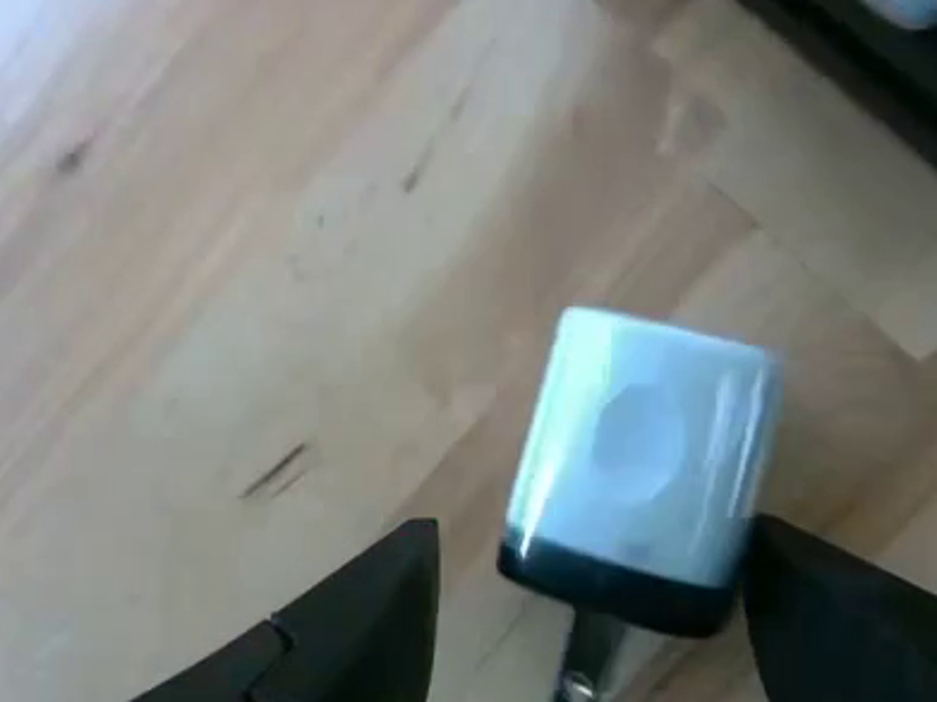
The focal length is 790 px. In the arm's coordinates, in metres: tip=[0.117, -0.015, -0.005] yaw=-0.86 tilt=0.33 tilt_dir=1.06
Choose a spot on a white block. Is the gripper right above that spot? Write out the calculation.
White block: pixel (641, 480)
Going straight down, the gripper lands at: (607, 558)
Gap right in the image ≈ 0.003 m
Gap up in the image ≈ 0.013 m
Image right, in the arm's axes = (cos(yaw), sin(yaw)) = (cos(-0.86), sin(-0.86)) = (0.652, -0.758)
Image up, in the arm's axes = (-sin(yaw), cos(yaw)) = (0.758, 0.652)
Move = gap right × image right + gap up × image up = 0.003 × (0.652, -0.758) + 0.013 × (0.758, 0.652) = (0.012, 0.006) m
Target = tip + move = (0.117, -0.015) + (0.012, 0.006) = (0.129, -0.009) m
Distance to move = √(0.012² + 0.006²) = 0.013 m
Lined up (within 0.02 m)? 0.013 < 0.02, so yes
